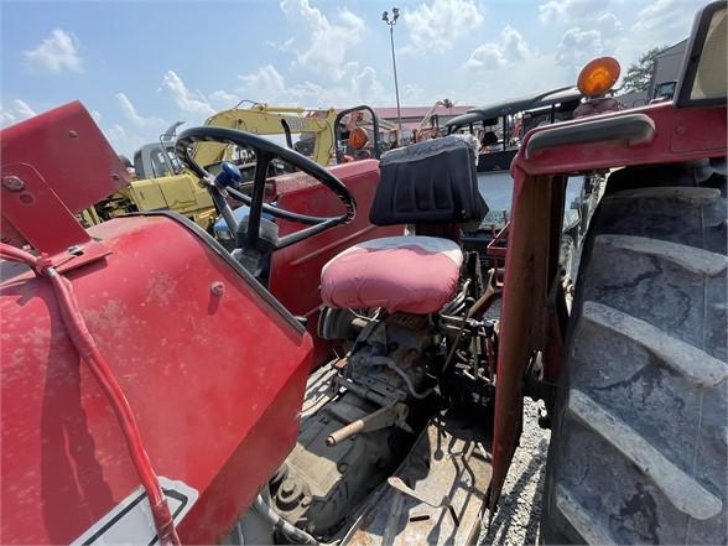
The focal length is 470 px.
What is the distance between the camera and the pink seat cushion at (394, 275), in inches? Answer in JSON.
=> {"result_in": 53.1}
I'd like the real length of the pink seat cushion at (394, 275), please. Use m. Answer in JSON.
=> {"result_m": 0.411}
